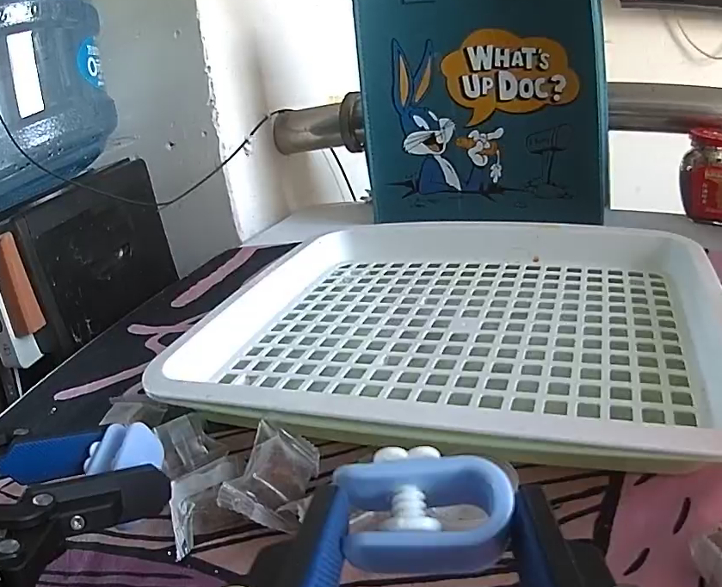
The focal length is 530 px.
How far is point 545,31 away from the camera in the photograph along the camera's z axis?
1.494 feet

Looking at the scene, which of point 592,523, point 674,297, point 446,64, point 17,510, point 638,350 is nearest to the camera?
point 17,510

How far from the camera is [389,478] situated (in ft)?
0.372

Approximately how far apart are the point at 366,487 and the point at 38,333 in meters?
0.509

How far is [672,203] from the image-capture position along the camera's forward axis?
4.669ft

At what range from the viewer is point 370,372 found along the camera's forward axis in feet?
0.943

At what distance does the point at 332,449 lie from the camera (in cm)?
25.1

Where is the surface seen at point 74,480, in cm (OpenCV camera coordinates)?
(-9.6, 5.7, 14.7)

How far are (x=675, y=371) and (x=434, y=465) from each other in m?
0.194

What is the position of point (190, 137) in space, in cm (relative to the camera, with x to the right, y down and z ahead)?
(-21.7, -20.0, 62.5)

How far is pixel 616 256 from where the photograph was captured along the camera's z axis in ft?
1.209

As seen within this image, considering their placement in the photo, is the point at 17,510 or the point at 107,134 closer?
the point at 17,510

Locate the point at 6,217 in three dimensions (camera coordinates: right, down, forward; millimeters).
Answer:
(-367, -89, 452)

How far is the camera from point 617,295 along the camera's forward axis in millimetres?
327

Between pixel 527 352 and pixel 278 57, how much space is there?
23.54 inches

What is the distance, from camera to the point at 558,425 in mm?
183

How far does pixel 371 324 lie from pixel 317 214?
0.363 meters

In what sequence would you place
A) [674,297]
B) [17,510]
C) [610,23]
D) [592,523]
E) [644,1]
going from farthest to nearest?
1. [610,23]
2. [644,1]
3. [674,297]
4. [592,523]
5. [17,510]

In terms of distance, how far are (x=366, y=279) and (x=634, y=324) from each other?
20.9 cm

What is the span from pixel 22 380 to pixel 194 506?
0.486 meters

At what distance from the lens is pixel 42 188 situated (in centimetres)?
48.9

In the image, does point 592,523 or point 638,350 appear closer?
point 592,523

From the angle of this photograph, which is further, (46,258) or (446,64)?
(446,64)
